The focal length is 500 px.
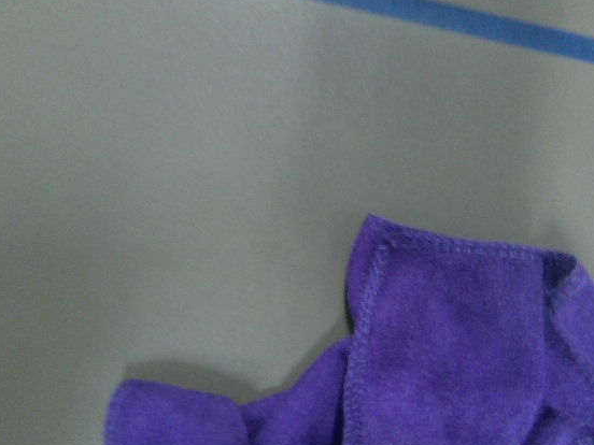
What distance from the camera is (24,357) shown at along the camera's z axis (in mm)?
207

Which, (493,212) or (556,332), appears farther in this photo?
(493,212)

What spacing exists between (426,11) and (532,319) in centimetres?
13.2

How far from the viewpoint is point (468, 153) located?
21.1 cm

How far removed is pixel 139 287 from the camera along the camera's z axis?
0.208 meters

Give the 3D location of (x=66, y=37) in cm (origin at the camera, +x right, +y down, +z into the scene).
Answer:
(-9.2, -7.4, 20.1)

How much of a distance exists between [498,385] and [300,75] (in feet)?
0.479

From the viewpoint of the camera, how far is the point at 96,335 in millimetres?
208

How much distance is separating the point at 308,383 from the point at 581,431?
11.5 centimetres

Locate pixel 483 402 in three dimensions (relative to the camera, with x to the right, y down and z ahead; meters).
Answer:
(0.072, 0.070, 0.190)

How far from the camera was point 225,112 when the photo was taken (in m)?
0.205

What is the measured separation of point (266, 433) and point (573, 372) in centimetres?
12.4

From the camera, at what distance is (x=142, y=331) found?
209mm

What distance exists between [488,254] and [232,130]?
0.115 m

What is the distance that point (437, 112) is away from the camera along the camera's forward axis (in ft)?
0.687

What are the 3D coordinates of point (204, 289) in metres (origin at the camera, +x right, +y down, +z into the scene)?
(-0.039, 0.028, 0.209)

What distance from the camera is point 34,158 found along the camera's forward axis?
203 millimetres

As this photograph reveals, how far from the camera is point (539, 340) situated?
19.2 centimetres

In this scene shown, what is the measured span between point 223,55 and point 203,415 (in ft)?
0.475
